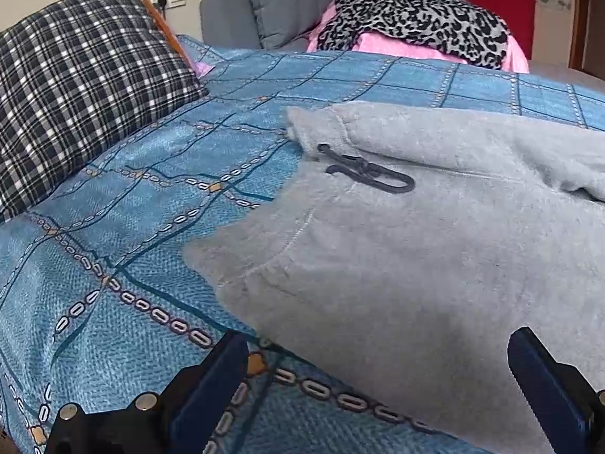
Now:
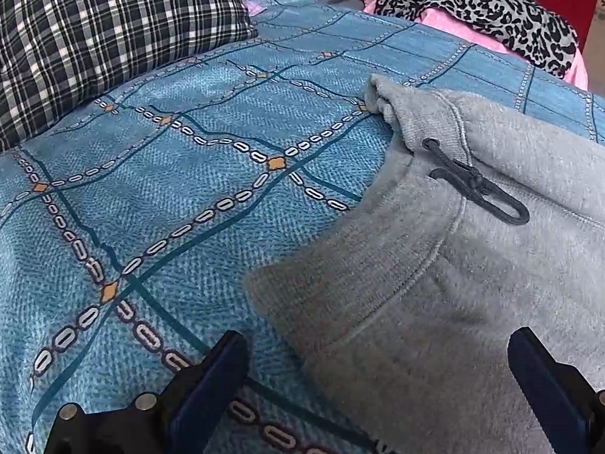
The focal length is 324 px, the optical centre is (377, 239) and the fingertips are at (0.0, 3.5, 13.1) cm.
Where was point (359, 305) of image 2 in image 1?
[253, 255]
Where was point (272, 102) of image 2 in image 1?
[216, 146]
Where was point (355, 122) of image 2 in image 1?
[278, 147]
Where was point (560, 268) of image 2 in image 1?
[440, 216]
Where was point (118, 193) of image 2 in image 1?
[110, 228]
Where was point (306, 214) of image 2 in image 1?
[236, 216]
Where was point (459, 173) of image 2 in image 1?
[349, 164]
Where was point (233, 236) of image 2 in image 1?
[185, 236]
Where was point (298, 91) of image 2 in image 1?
[236, 133]
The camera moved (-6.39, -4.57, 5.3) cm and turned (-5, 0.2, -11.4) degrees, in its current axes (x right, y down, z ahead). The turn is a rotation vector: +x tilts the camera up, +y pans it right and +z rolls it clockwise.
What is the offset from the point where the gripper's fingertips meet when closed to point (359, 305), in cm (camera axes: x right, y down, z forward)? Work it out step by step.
In image 1: (253, 255)
Lens distortion: too large to triangulate
Estimated depth ≈ 12.5 cm
Right of the camera = (x - centre x) · depth / focal length = (359 - 377) · 12.5 / 324 = -0.7 cm
Down from the camera = (y - centre y) · depth / focal length = (305 - 239) · 12.5 / 324 = 2.5 cm
From the fingertips = (right, down, depth) - fingertips = (-0.7, 2.5, 12.5) - (0.0, 3.5, 13.1) = (-0.7, -1.0, -0.6) cm
Between the fingers? maybe
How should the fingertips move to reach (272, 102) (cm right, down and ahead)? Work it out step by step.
In image 1: (216, 146)
Lens distortion: too large to triangulate
Estimated depth ≈ 26.2 cm
Right of the camera ≈ -9.5 cm
Down from the camera ≈ -12.3 cm
From the fingertips = (right, down, depth) - fingertips = (-9.5, -12.3, 26.2) - (0.0, 3.5, 13.1) = (-9.5, -15.8, 13.1) cm
Between the fingers? no
